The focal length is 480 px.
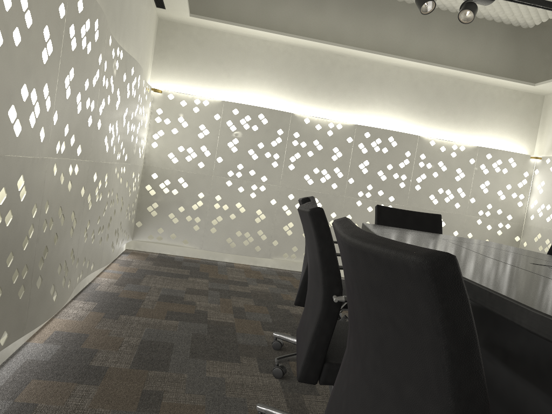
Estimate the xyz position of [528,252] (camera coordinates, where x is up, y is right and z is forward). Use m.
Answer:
(-0.21, 1.19, 2.24)

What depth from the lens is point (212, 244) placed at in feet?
13.7

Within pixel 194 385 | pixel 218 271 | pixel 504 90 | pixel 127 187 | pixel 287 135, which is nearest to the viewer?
pixel 194 385

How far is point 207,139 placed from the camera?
4109 millimetres

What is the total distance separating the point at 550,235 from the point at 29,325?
410 cm

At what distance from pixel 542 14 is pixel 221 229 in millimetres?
3222

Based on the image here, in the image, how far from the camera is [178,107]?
4.07 m

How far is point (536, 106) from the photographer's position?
4643 mm

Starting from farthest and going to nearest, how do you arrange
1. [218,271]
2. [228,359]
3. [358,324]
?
[218,271]
[228,359]
[358,324]

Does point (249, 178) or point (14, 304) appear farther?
point (249, 178)

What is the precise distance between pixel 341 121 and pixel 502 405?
3.35 metres

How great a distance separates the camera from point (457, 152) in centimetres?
444

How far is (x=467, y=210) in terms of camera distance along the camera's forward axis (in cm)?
448

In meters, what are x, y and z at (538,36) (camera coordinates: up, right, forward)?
(1.63, 2.52, 4.59)

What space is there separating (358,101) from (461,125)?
1041mm

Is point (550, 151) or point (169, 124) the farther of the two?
point (550, 151)

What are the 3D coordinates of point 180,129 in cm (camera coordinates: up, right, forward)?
(66, -82, 407)

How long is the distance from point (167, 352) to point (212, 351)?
8.2 inches

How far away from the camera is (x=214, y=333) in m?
2.39

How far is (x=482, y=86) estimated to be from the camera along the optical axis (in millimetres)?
4555

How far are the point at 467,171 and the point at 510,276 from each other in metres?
3.49

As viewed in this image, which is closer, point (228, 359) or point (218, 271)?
point (228, 359)

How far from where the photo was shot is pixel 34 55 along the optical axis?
1446 millimetres
